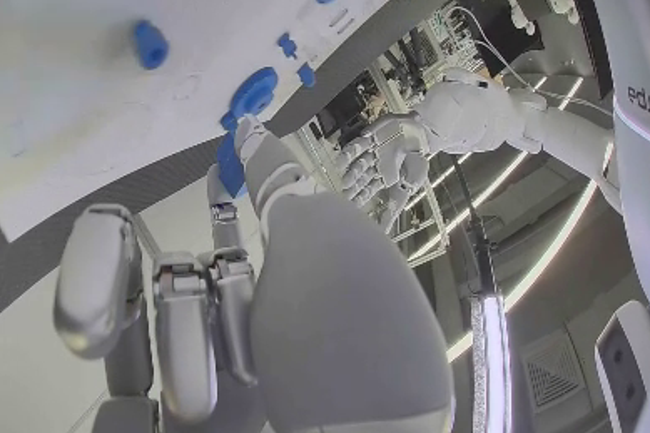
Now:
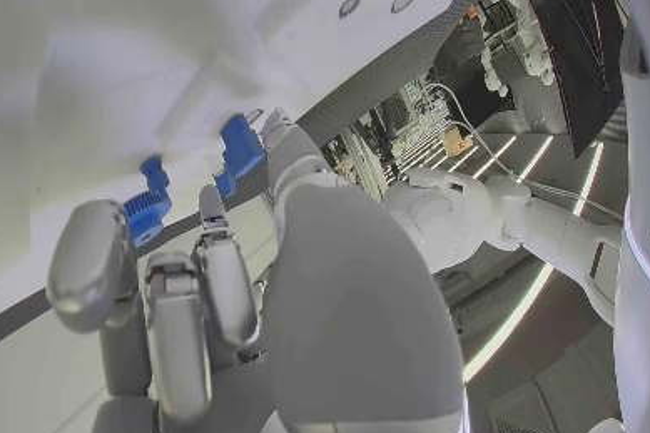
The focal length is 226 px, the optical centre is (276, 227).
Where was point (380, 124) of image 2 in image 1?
[410, 54]
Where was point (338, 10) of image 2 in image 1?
out of view
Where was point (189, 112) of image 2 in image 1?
[315, 2]
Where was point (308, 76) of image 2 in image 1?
out of view
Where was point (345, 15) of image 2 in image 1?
out of view
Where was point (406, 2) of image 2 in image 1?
out of view
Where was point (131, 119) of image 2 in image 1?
out of view
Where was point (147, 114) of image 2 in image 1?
out of view
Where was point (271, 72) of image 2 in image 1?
out of view
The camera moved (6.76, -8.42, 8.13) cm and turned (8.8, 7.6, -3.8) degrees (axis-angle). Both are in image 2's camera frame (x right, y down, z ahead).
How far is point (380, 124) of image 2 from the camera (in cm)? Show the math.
Match in image 1: (410, 54)
Lens distortion: too large to triangulate
Depth ≈ 70.4 cm
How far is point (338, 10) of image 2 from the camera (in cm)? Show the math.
Match in image 1: out of view, so can't triangulate
Depth ≈ 9.3 cm
